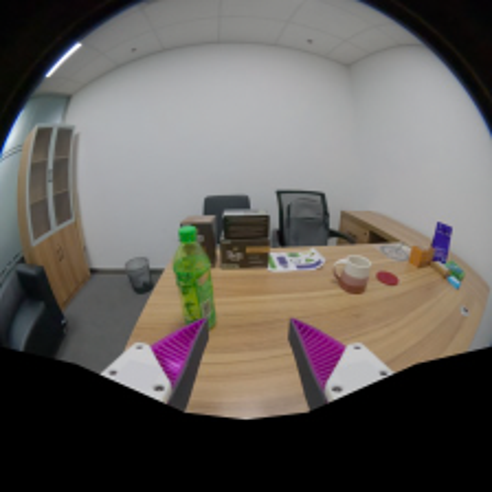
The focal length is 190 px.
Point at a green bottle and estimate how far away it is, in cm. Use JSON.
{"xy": [192, 264], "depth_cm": 29.1}
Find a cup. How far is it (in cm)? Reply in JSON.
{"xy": [354, 277], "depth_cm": 42.2}
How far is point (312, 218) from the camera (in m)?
1.305
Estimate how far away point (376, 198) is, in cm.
146.5
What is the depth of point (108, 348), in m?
0.996
